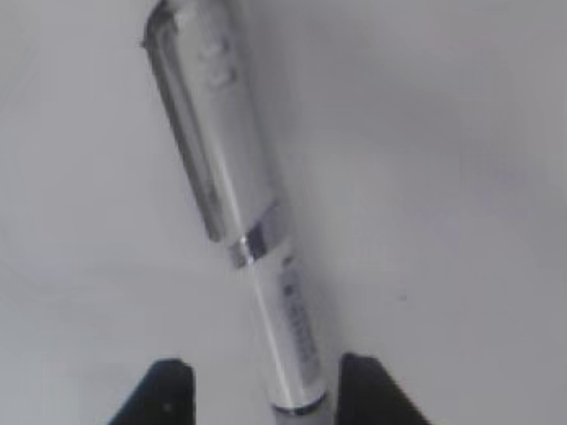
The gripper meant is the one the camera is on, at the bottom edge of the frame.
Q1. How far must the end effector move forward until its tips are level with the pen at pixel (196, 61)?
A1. 0.030 metres in the pointing direction.

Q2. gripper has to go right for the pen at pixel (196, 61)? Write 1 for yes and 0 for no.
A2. 0

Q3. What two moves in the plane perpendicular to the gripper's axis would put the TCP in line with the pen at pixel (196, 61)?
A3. Move the gripper 0.011 metres to the left and 0.048 metres up.

